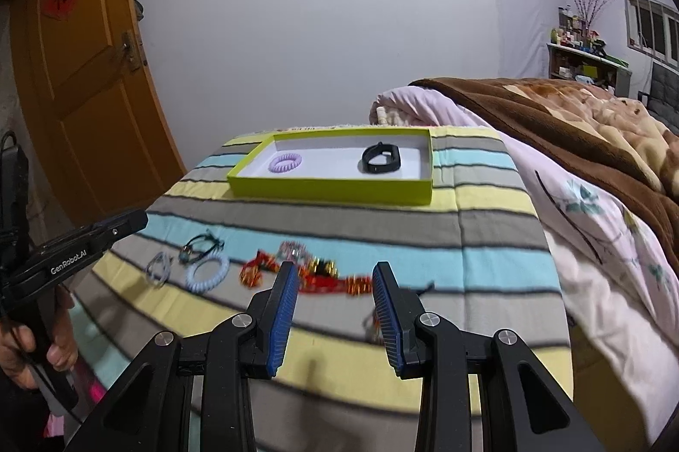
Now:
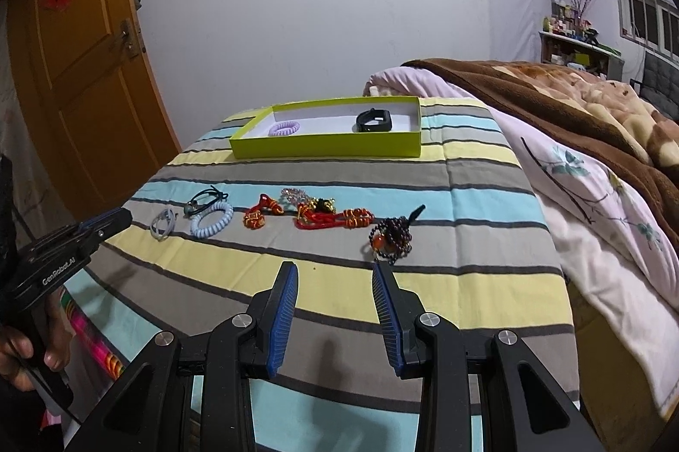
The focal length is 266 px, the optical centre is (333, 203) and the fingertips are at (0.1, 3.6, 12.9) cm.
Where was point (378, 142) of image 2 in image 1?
[385, 188]
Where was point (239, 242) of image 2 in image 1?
[235, 301]
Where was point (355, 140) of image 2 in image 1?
[361, 187]
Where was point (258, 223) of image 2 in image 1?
[255, 281]
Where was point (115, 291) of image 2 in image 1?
[111, 338]
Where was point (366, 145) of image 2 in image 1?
[372, 190]
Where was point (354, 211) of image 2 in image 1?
[357, 276]
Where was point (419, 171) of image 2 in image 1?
[429, 225]
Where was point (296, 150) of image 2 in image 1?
[297, 193]
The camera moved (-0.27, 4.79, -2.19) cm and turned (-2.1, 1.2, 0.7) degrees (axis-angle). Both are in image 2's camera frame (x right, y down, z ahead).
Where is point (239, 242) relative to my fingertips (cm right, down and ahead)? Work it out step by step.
Match in image 1: (235, 301)
Lens distortion: too large to triangulate
Estimated depth ~ 24.8 cm
Right of the camera ~ -9.3 cm
Down from the camera ~ 3.8 cm
From the fingertips = (right, down, depth) - fingertips = (-9.3, 3.8, 24.8) - (0.1, 3.6, 12.9) = (-9.4, 0.2, 11.9) cm
Would closing now pinch that exact spot? no
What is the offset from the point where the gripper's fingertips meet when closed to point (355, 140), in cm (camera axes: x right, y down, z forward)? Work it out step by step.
Match in image 1: (361, 187)
Lens distortion: small
Without the rotation = (361, 187) rotated by (2.1, -1.2, -0.7) degrees = (355, 177)
Parallax in y = 177 - 140 = 37 px
Pixels from centre = 177 - 203 = -26 px
Depth = (focal length * move down - pixels from centre * move ahead) / parallax = (266 * 4.79 - (-26) * (-2.19)) / 37 = (1274.14 - 56.94) / 37 = 1217.2 / 37 = 32.9 cm
Right of the camera = (x - centre x) * depth / focal length = (355 - 333) * 32.9 / 266 = 2.7 cm
Down from the camera = (y - centre y) * depth / focal length = (140 - 203) * 32.9 / 266 = -7.8 cm
From the fingertips = (right, down, depth) - fingertips = (2.7, -7.8, 32.9) - (0.1, 3.6, 12.9) = (2.6, -11.4, 20.0) cm
Would closing now pinch that exact spot? no
